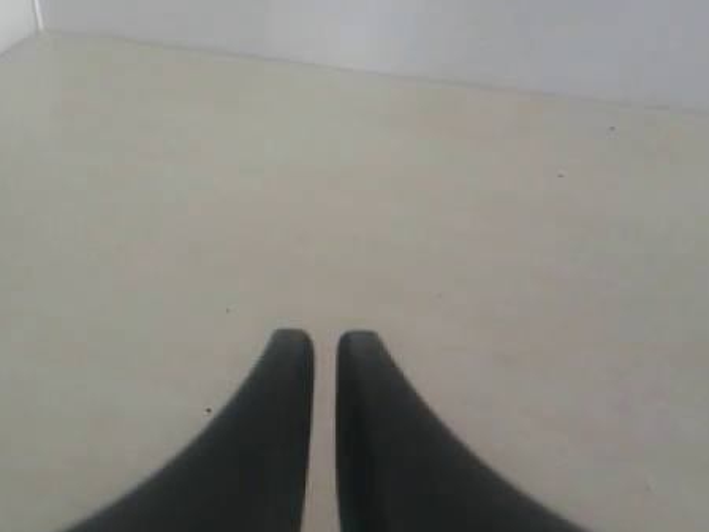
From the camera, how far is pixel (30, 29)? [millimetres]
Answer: 684 mm.
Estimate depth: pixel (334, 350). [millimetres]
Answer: 107 mm.
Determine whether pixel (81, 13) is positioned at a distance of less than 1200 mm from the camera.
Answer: Yes.
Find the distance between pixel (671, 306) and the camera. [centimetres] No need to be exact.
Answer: 44 cm.
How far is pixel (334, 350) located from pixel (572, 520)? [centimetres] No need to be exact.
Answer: 25 cm.
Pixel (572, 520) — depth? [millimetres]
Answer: 322 mm.
